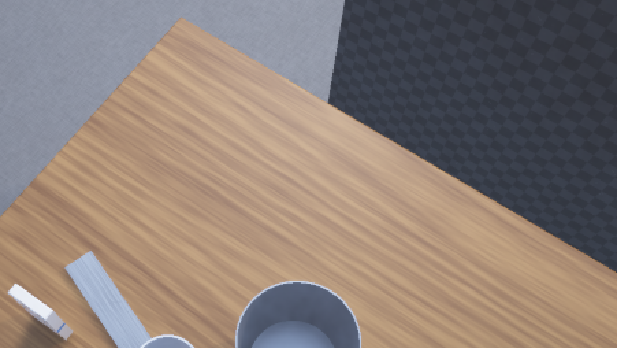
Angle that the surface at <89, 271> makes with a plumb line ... 90°
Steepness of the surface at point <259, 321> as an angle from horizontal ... 82°
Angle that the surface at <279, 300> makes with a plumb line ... 4°
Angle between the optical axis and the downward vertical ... 27°
